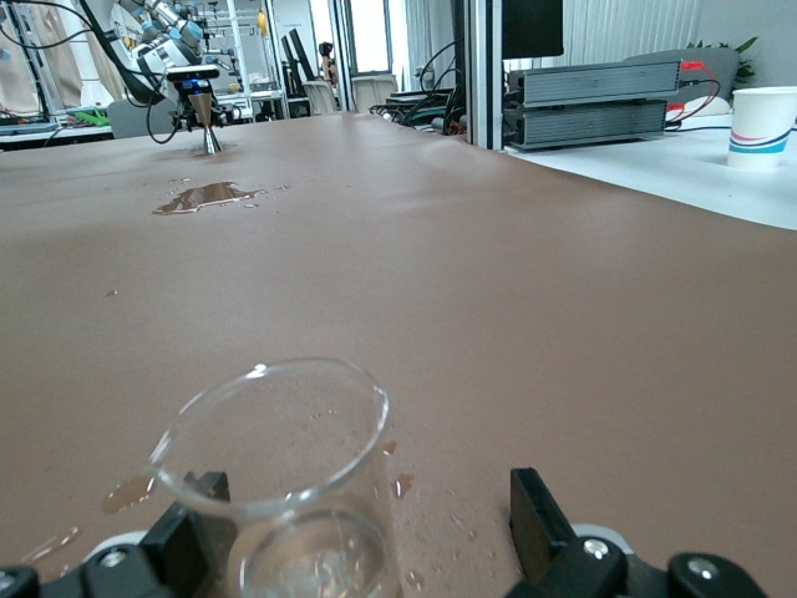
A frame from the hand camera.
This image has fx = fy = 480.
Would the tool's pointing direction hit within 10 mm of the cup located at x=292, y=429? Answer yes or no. No
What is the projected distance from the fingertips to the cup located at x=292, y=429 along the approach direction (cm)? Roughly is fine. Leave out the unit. 3
